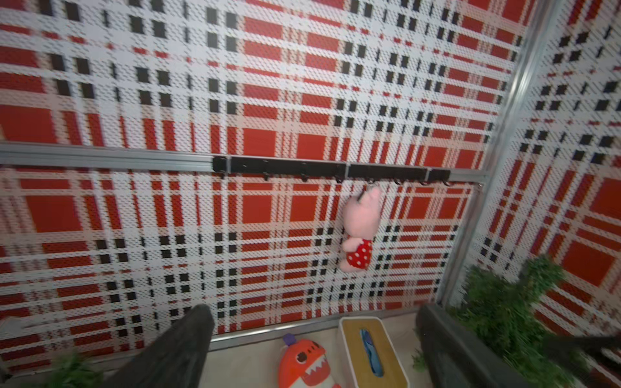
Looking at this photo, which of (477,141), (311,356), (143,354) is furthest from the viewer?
(477,141)

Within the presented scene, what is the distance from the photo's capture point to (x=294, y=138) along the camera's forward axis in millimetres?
483

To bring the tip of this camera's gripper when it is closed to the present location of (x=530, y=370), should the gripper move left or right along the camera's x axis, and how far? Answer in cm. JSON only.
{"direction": "right", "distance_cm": 33.2}

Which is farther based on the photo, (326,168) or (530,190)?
(530,190)

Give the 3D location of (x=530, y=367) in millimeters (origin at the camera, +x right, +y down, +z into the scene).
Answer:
(333, 253, 334)

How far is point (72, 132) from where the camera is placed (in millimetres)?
368

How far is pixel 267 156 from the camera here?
0.480 meters

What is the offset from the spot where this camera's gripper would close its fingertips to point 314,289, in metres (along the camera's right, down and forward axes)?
(0.003, 0.233, 0.583)

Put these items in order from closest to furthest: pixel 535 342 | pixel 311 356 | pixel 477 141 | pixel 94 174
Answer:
pixel 535 342 < pixel 94 174 < pixel 311 356 < pixel 477 141

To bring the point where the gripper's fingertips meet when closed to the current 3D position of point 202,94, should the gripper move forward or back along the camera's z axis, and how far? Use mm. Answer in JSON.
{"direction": "forward", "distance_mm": 309}

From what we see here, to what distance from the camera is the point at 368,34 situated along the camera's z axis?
0.452 meters

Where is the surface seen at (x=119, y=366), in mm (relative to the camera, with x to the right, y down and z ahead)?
(-446, 374, 499)

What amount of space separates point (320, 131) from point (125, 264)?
508 millimetres

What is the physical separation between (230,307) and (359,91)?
24.51 inches

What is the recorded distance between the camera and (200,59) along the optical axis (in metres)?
0.385

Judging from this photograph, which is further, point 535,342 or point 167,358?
point 535,342

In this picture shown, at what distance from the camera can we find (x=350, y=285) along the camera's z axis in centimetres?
71.5

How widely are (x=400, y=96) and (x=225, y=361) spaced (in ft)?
2.398

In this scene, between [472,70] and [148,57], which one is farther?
[472,70]

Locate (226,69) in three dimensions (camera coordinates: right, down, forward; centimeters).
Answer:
(-16.1, -21.1, 40.1)

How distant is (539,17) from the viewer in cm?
54.7

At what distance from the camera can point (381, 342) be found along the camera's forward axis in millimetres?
554

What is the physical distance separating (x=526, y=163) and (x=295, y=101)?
63.9cm

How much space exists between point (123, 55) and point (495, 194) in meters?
0.942

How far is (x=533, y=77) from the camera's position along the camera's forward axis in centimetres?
57.7

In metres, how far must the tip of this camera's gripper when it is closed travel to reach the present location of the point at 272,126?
0.416

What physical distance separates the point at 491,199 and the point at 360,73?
555mm
